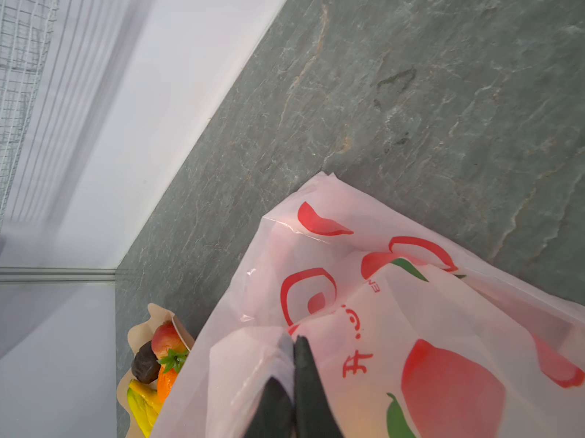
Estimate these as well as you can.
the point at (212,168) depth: 49.4 cm
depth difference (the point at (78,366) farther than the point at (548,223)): 49.0 cm
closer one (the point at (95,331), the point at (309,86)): the point at (309,86)
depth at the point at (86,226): 66.0 cm
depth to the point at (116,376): 66.8 cm
